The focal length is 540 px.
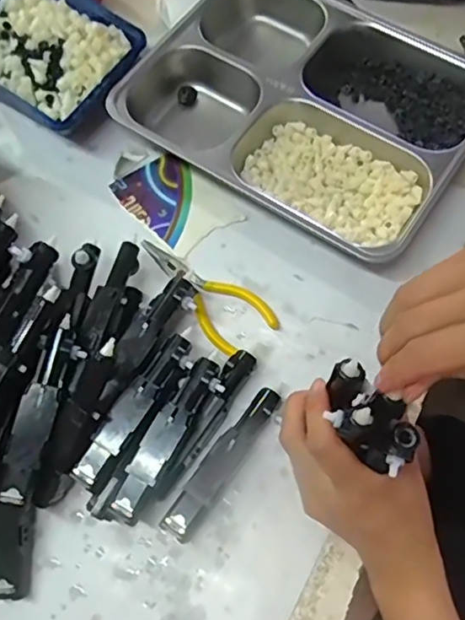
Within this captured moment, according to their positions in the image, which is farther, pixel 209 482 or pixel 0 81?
pixel 0 81

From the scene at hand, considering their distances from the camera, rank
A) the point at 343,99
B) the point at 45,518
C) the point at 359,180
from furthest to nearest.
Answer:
the point at 343,99 → the point at 359,180 → the point at 45,518

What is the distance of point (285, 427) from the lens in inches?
12.84

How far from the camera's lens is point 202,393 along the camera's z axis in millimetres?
380

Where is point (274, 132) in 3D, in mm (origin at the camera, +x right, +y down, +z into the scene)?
(37, -151, 470)

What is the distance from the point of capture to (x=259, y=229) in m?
0.451

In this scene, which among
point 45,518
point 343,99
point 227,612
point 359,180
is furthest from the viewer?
point 343,99

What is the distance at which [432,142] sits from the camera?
45.2cm

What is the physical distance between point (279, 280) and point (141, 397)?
5.56 inches

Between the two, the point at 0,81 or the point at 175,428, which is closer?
the point at 175,428

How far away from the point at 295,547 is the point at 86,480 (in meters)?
0.150

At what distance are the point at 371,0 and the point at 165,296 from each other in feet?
1.200

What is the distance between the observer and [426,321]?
249mm

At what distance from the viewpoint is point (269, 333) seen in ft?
1.390

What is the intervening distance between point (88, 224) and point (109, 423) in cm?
17.5

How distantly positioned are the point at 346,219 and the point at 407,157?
0.231 feet

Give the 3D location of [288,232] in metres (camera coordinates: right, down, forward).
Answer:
(0.047, -0.063, 0.445)

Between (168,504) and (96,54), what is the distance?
365 millimetres

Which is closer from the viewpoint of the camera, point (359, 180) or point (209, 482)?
point (209, 482)

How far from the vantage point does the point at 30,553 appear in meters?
0.373

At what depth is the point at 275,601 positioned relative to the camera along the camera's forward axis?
1.166 ft

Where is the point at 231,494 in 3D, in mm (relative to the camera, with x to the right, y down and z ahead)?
(0, 131, 381)

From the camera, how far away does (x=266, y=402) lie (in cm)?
39.6
